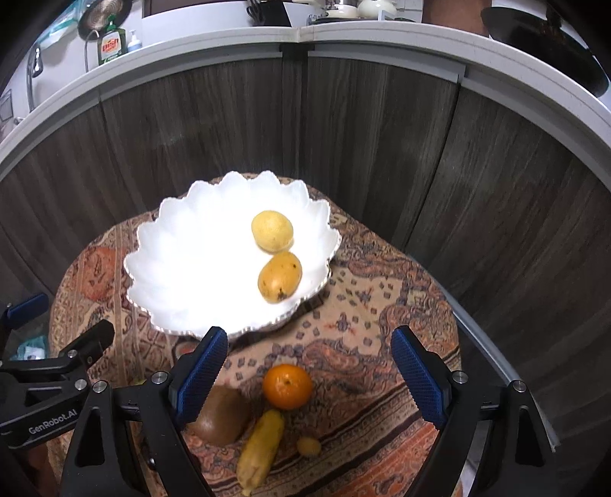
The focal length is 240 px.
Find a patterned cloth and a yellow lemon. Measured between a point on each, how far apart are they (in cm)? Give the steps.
Patterned cloth: at (382, 306), depth ≈ 28.9 cm
Yellow lemon: at (272, 230), depth ≈ 31.2 cm
Gap in the image plane ≈ 17.4 cm
Depth gap = 31.2 - 28.9 = 2.3 cm
Total distance = √(gap in the image plane² + depth gap²) = √(17.4² + 2.3²) = 17.6 cm
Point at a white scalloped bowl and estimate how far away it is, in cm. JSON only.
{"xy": [180, 275], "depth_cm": 29.9}
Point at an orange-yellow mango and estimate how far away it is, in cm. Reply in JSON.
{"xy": [280, 276], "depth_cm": 26.5}
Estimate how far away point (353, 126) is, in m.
0.38
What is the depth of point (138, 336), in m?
0.24
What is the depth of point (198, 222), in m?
0.35
